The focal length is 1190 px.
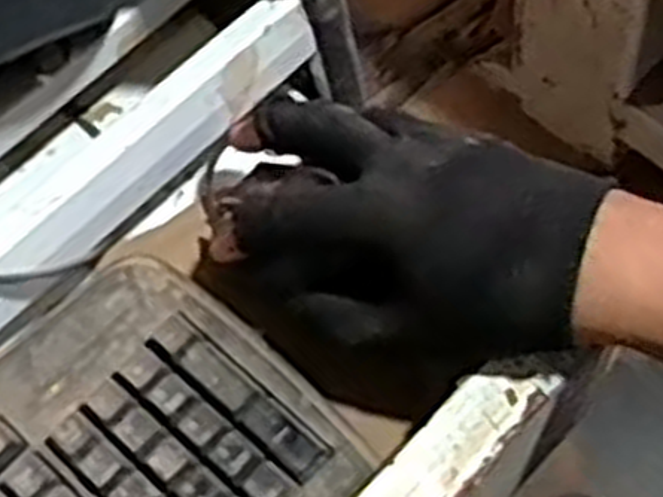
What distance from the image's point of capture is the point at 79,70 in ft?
1.848

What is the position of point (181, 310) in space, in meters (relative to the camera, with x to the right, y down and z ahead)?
(-0.064, 0.027, 0.540)

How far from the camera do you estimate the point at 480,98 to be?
1818 millimetres

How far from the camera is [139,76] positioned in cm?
62.4

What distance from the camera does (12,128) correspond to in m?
0.555

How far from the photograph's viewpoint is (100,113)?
24.30 inches

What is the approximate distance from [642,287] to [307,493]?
16.3cm

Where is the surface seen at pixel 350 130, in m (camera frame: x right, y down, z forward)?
(0.008, -0.049, 0.493)

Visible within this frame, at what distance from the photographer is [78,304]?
0.553 metres

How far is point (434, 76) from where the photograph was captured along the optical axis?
1.808m

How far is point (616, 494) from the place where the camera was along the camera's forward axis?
5.142 feet

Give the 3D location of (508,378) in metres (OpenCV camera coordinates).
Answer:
(0.072, 0.053, 0.478)

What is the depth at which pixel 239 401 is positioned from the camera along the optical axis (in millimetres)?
518

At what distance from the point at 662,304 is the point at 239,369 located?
186 mm
